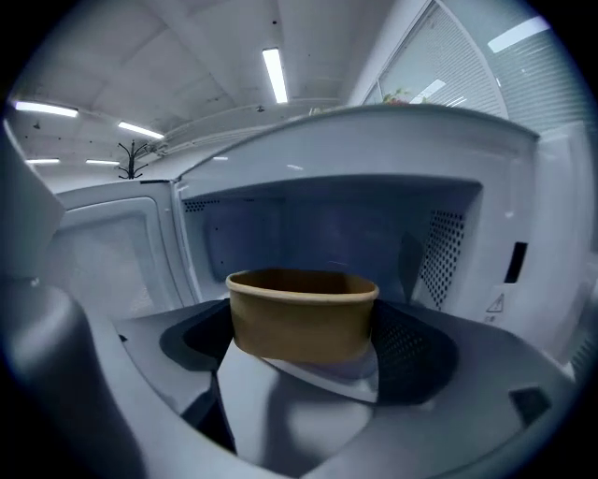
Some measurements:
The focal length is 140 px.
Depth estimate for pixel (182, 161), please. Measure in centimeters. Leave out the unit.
379.3
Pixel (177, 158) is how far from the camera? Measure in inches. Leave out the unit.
147.7
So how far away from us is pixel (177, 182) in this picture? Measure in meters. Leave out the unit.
0.180
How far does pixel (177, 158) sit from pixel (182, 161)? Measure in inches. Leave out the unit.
13.2
